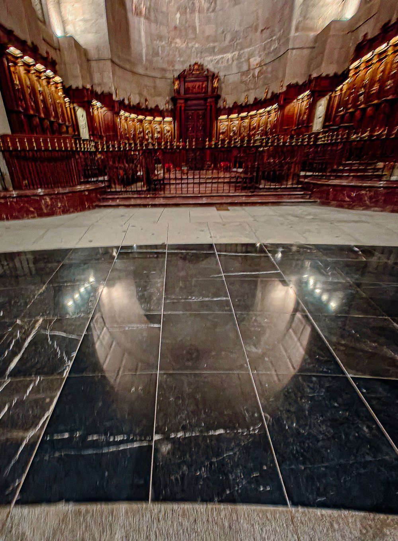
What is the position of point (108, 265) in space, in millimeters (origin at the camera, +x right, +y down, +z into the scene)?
(-1069, -59, 2717)

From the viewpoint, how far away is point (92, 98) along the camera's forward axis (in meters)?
9.45

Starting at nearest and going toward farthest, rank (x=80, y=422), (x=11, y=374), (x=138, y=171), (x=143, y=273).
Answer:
(x=80, y=422), (x=11, y=374), (x=143, y=273), (x=138, y=171)

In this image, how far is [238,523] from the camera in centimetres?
82

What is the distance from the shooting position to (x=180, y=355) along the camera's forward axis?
1499mm

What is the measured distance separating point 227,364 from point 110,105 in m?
12.5

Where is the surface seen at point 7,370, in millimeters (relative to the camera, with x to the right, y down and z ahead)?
(-1177, 612, 1413)

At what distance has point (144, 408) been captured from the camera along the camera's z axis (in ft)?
3.88

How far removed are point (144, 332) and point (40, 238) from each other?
3.02 m

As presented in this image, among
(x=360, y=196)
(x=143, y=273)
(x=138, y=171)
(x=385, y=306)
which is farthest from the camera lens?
(x=138, y=171)

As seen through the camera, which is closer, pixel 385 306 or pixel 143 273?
pixel 385 306

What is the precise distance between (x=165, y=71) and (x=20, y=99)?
8092 millimetres

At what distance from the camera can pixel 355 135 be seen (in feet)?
20.4

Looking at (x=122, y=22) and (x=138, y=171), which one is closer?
(x=138, y=171)

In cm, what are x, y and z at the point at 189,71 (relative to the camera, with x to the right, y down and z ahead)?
(-47, -1003, 1161)

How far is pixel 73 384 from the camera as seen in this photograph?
131 centimetres

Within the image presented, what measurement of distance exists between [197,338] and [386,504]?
1129mm

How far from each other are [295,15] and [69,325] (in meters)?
13.5

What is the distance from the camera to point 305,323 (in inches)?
69.7

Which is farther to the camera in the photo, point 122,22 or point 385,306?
point 122,22

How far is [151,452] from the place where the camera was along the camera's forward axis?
3.31ft

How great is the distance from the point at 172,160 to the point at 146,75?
5789 mm

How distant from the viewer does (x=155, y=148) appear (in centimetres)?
613
